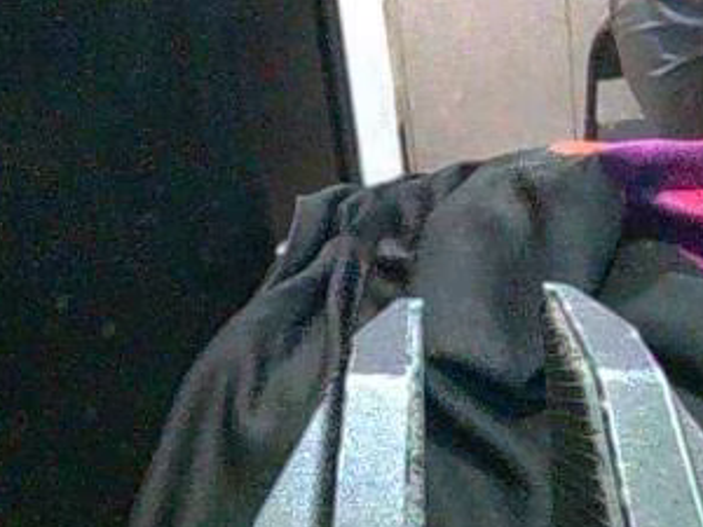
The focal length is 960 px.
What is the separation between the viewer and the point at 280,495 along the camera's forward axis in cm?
8.2

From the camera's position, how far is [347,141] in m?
1.178

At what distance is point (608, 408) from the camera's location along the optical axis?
8.4 centimetres

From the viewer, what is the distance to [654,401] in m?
0.087

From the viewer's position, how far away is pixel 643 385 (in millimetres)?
89

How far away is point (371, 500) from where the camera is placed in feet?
0.258
